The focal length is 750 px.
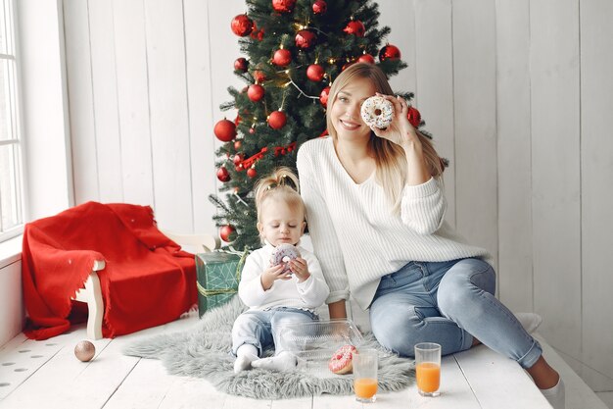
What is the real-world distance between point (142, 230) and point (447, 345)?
4.96 ft

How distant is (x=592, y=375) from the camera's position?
3.57m

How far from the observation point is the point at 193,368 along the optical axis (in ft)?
7.57

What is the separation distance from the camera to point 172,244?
332 cm

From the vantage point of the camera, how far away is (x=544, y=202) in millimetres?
3494

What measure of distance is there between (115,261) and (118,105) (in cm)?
81

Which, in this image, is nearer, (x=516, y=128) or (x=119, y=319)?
(x=119, y=319)

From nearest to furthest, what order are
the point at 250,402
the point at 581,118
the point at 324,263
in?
the point at 250,402 → the point at 324,263 → the point at 581,118

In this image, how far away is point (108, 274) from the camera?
2.81 m

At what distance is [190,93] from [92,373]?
154cm

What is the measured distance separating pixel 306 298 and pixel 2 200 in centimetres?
151

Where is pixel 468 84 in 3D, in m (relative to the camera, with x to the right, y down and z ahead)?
(0.74, -0.55, 3.45)

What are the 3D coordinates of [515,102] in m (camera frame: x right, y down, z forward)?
(0.95, -0.47, 3.45)

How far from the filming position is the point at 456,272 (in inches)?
94.7

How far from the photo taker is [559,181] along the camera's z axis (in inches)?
137

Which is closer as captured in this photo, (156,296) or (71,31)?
(156,296)

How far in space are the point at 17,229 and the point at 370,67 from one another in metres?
1.75

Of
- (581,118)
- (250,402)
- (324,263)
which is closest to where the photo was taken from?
(250,402)

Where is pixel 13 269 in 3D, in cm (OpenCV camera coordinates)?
(-111, 25, 287)

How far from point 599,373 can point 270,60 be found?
2162mm

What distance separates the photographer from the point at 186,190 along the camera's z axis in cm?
354

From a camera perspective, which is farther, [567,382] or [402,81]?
[402,81]

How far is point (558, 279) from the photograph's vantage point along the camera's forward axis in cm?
354
